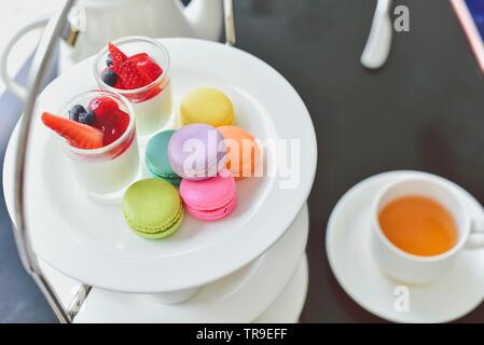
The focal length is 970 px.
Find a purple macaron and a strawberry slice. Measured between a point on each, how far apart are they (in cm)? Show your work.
Purple macaron: at (196, 151), depth ~ 67.8 cm
Strawberry slice: at (74, 132), depth ~ 66.0 cm
Difference in the image plane ~ 8.3 cm
Depth difference = 67.8 - 66.0 = 1.8 cm
Distance = sqrt(difference in the image plane**2 + depth difference**2) = sqrt(8.3**2 + 1.8**2) = 8.5 cm
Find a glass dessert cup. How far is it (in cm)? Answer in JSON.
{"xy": [106, 159], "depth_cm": 67.6}
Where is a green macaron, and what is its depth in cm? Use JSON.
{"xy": [152, 208], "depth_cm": 67.0}
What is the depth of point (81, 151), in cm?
66.6
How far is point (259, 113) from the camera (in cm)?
73.7
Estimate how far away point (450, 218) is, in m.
0.781
